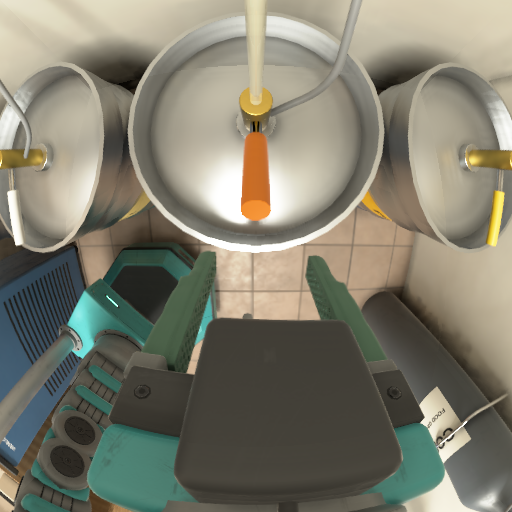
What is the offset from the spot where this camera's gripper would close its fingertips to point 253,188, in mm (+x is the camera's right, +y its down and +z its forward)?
(-6, -58, 14)

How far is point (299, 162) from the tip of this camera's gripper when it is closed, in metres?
0.259

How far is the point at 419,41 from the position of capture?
322 mm

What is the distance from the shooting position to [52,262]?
73.9 cm

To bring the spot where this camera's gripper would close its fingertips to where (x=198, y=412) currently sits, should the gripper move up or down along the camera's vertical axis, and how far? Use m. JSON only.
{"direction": "down", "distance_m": 0.016}

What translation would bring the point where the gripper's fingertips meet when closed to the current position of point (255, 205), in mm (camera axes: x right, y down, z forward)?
(-4, -44, 12)

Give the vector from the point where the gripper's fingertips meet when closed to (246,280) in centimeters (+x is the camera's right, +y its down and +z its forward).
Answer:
(-4.2, 9.2, 79.5)

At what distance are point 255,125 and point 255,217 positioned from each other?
12.5 centimetres

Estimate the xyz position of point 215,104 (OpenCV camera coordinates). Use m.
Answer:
(-0.064, -0.241, 0.332)

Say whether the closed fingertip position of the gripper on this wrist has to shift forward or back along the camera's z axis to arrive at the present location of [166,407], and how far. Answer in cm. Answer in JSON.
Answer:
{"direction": "back", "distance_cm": 12.1}

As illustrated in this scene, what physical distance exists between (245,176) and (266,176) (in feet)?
0.058

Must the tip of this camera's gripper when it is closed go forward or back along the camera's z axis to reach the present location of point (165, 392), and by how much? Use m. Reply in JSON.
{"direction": "back", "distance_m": 0.116}

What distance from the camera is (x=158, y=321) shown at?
93 millimetres

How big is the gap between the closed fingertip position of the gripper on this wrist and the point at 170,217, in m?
0.234

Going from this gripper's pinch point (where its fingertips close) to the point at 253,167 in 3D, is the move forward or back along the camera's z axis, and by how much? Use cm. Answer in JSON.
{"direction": "forward", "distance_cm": 2.7}

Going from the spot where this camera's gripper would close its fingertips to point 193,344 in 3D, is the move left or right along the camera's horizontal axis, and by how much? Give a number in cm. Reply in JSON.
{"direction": "left", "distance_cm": 3.1}

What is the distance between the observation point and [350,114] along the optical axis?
34.9 centimetres

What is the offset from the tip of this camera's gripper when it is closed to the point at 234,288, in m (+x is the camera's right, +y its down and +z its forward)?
(-0.091, 0.126, 0.807)

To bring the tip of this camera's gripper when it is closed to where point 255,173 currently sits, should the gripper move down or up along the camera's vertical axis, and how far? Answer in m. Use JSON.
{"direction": "up", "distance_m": 0.073}
